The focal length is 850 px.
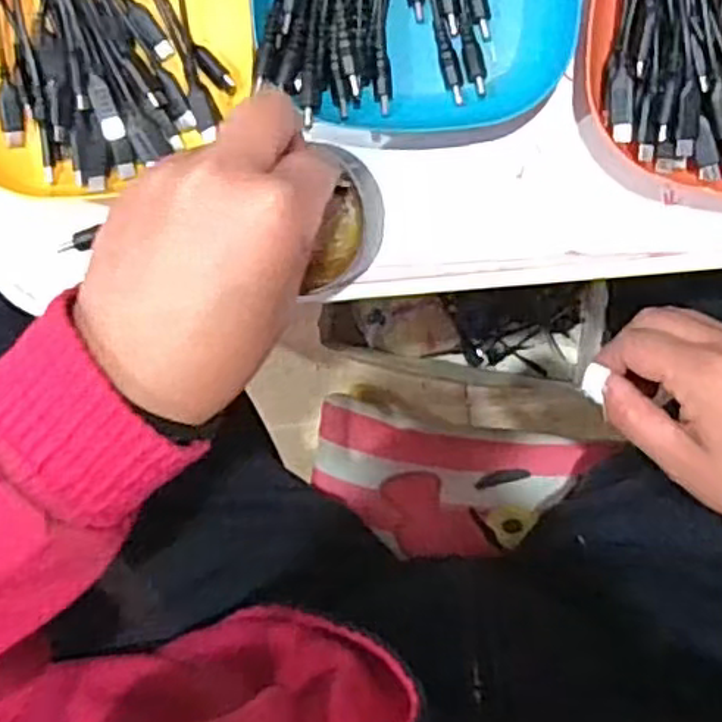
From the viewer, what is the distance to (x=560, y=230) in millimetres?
463

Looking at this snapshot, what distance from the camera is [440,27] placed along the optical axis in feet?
1.184

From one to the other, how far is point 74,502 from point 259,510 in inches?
9.33

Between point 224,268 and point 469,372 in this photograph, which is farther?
point 469,372

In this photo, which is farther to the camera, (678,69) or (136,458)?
(678,69)

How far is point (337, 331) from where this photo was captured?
2.691ft

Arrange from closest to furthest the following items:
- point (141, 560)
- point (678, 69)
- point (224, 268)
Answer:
point (224, 268) → point (678, 69) → point (141, 560)

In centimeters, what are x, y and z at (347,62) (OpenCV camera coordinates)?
(-0.6, -12.9, 35.0)

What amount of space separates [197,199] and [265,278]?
3.3 centimetres

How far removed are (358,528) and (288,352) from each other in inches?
16.75

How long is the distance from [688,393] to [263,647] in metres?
0.223

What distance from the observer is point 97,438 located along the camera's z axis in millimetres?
267

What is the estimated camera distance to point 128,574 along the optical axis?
0.465 m

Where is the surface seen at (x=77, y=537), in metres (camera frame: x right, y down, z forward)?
(-0.090, 0.054, 0.283)

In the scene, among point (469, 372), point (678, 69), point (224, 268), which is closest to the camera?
point (224, 268)

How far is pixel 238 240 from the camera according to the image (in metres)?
0.266

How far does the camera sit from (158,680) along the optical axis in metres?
0.420

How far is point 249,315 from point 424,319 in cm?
56.3

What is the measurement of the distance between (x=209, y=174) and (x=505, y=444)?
1.221ft

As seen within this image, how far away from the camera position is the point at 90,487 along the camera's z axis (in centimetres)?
27.4

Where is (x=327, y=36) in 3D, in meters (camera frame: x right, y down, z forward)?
(-0.015, -0.140, 0.349)

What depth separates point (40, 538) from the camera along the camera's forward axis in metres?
0.273
